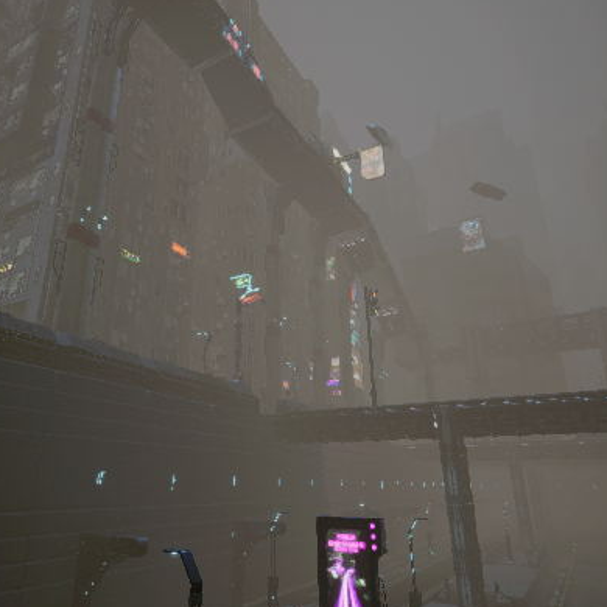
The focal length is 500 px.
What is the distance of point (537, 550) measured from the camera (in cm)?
5509

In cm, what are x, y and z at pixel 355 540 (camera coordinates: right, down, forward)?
(164, 791, 1711)

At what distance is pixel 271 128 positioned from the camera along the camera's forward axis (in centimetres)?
4620

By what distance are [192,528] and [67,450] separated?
397 inches

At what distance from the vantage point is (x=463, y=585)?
30.6 meters

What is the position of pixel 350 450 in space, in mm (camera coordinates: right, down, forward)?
(4518, 14842, 51678)

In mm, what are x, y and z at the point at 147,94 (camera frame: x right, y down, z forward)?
(-15479, -20583, 47016)

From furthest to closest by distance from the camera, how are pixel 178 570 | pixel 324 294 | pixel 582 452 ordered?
pixel 324 294 → pixel 582 452 → pixel 178 570

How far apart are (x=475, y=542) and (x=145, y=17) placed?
146ft

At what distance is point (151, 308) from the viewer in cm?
4387

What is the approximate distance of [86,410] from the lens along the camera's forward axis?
910 inches

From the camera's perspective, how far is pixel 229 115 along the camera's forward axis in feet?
149

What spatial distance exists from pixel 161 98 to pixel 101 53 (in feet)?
57.6

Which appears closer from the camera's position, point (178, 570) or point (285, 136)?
point (178, 570)

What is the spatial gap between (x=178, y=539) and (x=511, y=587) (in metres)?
27.0

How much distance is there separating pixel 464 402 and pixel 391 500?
3144 cm

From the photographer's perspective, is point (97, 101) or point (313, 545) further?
point (313, 545)

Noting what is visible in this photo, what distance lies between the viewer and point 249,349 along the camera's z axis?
56155 mm

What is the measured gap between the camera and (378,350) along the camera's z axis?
80.3 m

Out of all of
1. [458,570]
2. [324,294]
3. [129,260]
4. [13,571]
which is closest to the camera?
[13,571]

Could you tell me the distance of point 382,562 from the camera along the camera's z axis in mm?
50658

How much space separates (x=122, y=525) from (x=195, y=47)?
3638 cm

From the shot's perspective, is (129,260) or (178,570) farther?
(129,260)
